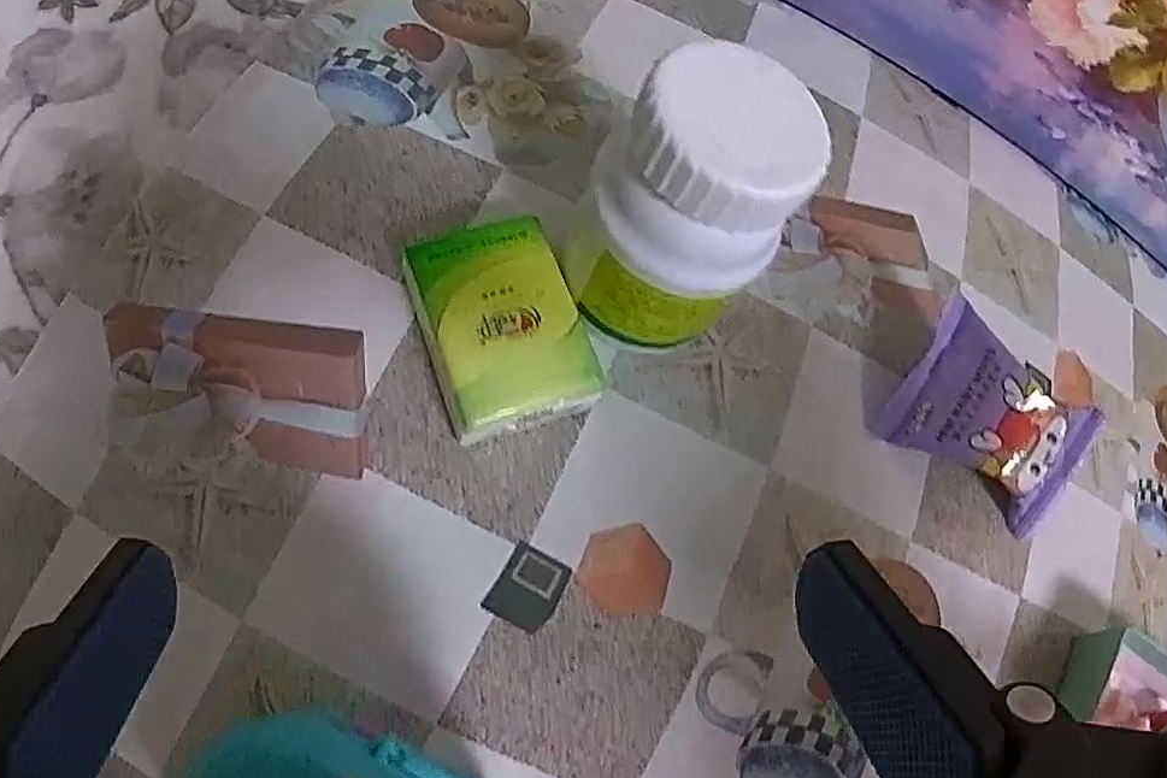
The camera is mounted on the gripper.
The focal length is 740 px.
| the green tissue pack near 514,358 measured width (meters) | 0.047 |
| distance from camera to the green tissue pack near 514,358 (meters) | 0.220 |
